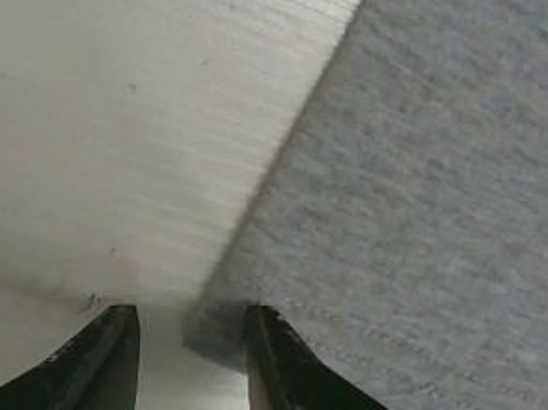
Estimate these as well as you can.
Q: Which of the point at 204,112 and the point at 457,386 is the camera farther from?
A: Looks like the point at 457,386.
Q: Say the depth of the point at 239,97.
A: Approximately 150 millimetres.
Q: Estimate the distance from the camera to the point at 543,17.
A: It's about 161 millimetres away.
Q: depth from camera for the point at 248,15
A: 147 millimetres from the camera.
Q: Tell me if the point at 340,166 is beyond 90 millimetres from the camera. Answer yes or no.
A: yes
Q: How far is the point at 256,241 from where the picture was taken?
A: It's about 157 millimetres away.
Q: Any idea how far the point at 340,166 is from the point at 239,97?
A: 26 millimetres
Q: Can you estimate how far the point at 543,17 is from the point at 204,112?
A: Estimated: 75 millimetres.
